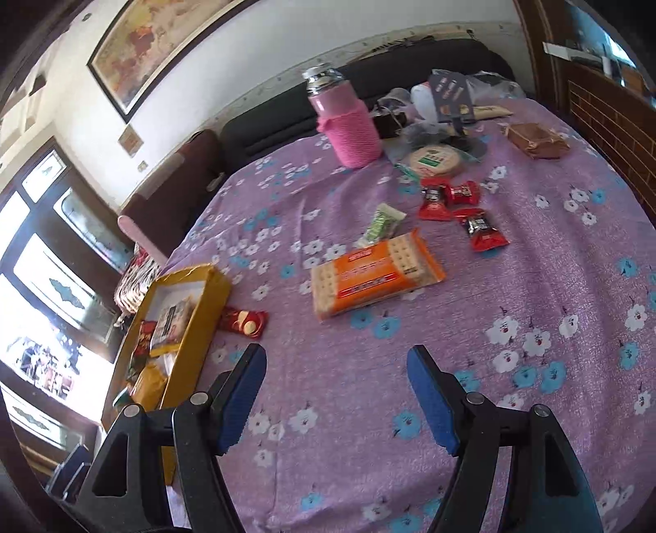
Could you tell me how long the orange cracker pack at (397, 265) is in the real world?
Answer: The estimated length of the orange cracker pack at (397, 265) is 11.9 cm.
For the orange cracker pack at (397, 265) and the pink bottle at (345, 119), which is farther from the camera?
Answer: Of the orange cracker pack at (397, 265) and the pink bottle at (345, 119), the camera is farther from the pink bottle.
